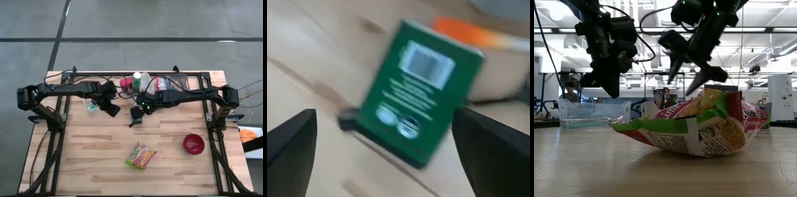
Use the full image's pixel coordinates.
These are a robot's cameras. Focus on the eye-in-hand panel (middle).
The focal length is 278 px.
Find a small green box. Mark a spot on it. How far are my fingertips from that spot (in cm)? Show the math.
Where the fingertips would meet: at (391, 123), depth ≈ 10.9 cm
Small green box: at (421, 91), depth ≈ 17.4 cm
Ahead = object depth - fingertip depth = 17.4 - 10.9 = 6.5 cm
Right of the fingertips ≈ 2.5 cm
Down from the fingertips ≈ -0.9 cm
Straight-line distance = sqrt(ahead^2 + right^2 + down^2) = sqrt(6.5^2 + 2.5^2 + (-0.9)^2) = 7.0 cm
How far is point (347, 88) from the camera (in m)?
0.230
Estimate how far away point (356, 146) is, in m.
0.227
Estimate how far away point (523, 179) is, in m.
0.072
